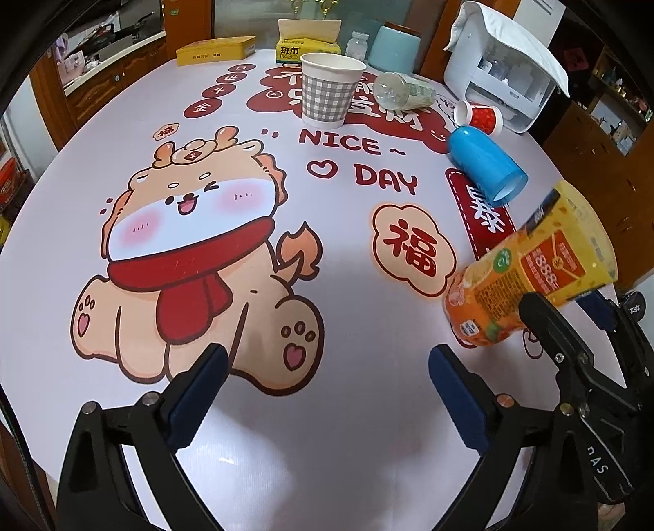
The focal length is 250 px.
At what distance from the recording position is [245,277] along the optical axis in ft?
0.55

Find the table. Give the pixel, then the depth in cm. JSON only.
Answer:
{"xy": [327, 449], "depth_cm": 12.6}

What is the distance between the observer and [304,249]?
0.601 feet

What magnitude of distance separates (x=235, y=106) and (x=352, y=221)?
246 mm

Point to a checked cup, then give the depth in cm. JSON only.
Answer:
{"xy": [329, 94], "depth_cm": 21.4}

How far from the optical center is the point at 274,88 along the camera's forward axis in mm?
307

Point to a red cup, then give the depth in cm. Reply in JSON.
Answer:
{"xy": [480, 118], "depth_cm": 31.1}

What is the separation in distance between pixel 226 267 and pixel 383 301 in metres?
0.11

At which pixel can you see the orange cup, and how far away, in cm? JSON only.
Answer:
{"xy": [531, 278], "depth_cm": 9.8}

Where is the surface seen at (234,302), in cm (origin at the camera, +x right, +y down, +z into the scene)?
(-6.0, 1.7, 15.8)

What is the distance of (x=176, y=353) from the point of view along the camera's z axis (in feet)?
0.45

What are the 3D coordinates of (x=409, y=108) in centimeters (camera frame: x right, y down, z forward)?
(13.3, -26.6, 31.6)

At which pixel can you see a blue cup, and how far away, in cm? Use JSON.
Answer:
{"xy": [486, 163], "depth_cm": 22.2}

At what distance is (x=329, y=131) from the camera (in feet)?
0.85

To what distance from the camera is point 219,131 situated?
0.24m

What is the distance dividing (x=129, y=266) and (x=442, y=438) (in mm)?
266

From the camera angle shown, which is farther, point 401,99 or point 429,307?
point 401,99

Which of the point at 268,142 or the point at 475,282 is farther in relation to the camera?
the point at 268,142

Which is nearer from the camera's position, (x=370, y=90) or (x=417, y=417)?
(x=417, y=417)

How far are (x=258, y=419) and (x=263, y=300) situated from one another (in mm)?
77

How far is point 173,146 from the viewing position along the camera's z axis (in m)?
0.22

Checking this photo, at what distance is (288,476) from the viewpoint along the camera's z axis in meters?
0.12
